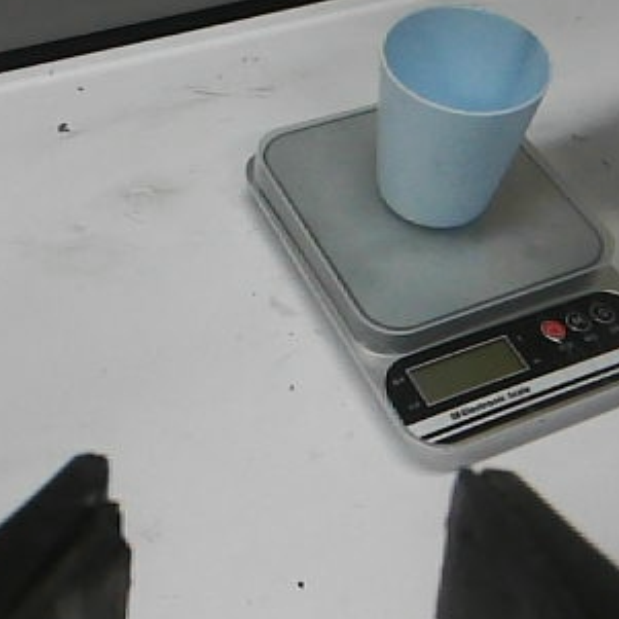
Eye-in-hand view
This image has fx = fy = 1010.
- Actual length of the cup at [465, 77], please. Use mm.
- 100 millimetres or so.
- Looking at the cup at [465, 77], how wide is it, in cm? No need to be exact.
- The cup at [465, 77]: about 6 centimetres.
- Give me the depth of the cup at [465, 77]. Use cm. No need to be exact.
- Estimated at 48 centimetres.
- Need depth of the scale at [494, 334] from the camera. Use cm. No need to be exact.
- Roughly 47 centimetres from the viewpoint.
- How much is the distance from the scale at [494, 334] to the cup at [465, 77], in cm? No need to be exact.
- I get 12 centimetres.
